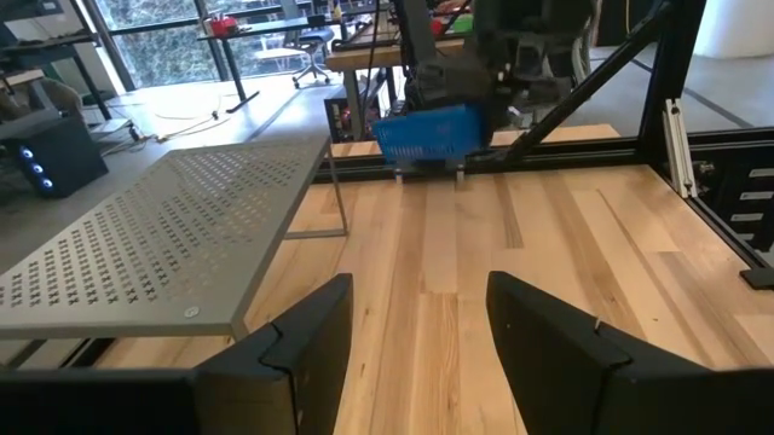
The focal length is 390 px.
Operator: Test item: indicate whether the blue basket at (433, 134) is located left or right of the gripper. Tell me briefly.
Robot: The blue basket at (433, 134)? right.
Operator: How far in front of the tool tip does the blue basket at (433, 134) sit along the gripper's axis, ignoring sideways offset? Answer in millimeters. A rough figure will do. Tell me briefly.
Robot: Roughly 426 millimetres ahead of the tips.
